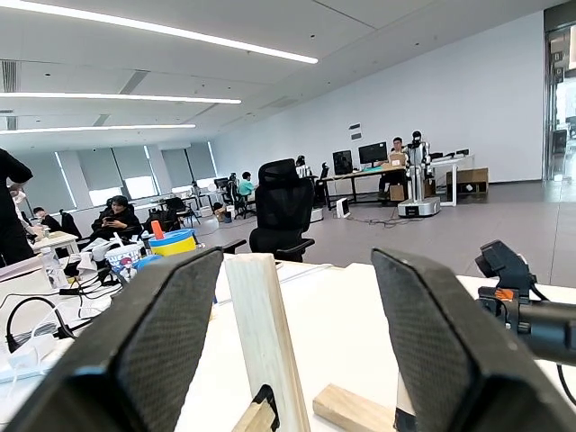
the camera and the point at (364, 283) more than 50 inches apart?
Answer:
No.
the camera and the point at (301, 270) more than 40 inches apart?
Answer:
No.
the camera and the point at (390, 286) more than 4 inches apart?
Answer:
No.
